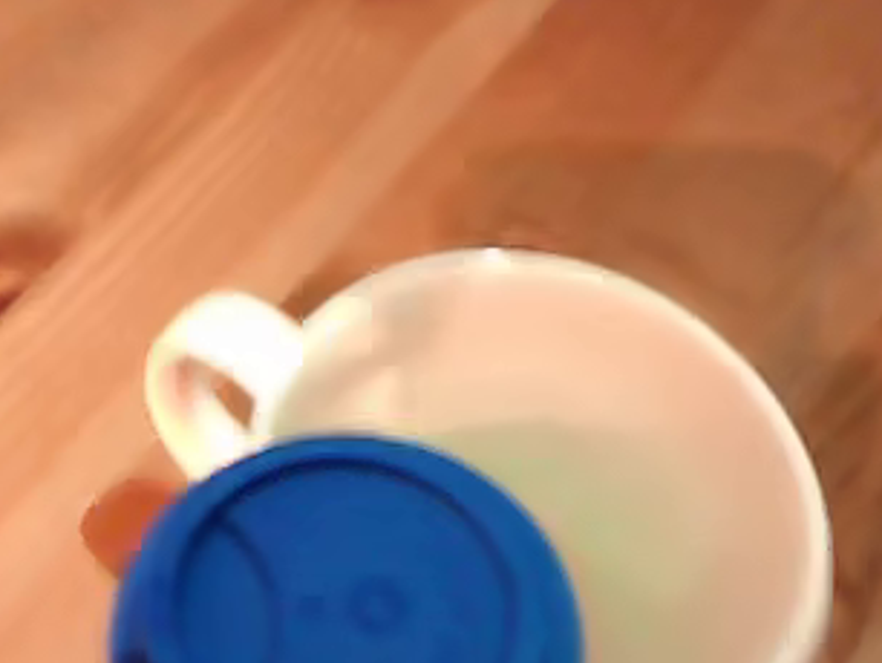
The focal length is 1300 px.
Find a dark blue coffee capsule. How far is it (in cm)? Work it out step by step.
Position in the image: (347, 638)
Endpoints: (110, 654), (580, 654)
Apparent size = 580 − 110 = 470 px
True size ≈ 3.4 cm
Distance from the camera = focal length × true size / apparent size = 1300 × 3.4 / 470 = 9.4 cm
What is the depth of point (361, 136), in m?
0.322
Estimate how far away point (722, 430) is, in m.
0.197
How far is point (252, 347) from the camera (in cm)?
20.3
